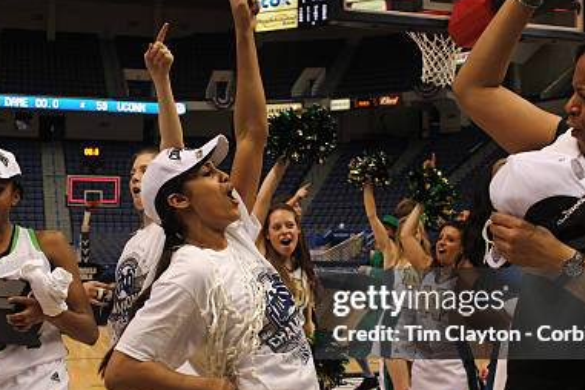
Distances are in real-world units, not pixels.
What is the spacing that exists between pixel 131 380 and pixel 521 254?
1.04 meters

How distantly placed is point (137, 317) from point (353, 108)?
74.0 feet

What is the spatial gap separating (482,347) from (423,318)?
2.21ft

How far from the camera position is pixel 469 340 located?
3.00 metres

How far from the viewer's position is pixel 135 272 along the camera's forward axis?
328 cm

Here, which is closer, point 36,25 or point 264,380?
point 264,380

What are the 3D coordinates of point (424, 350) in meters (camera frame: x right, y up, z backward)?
(0.60, -0.71, -3.70)

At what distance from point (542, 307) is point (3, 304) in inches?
72.8

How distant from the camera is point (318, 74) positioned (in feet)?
86.2

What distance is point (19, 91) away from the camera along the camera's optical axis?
24.8 meters

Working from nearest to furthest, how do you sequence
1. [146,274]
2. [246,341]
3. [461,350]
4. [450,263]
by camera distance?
[246,341], [146,274], [461,350], [450,263]

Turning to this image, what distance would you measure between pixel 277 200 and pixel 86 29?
24012mm

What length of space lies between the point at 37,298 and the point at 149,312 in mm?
882

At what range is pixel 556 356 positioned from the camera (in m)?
1.68

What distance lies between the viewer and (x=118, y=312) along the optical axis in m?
3.29

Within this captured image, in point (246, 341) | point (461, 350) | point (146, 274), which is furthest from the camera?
point (461, 350)

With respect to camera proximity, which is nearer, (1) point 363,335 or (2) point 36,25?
(1) point 363,335

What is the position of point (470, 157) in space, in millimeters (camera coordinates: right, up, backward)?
(4952, 1046, -22851)

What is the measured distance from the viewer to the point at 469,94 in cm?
205

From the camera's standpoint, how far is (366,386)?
818 cm

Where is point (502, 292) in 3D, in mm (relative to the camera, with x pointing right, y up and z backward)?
(563, -262, -2197)

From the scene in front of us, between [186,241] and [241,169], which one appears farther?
[241,169]

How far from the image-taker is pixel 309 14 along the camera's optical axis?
2347cm
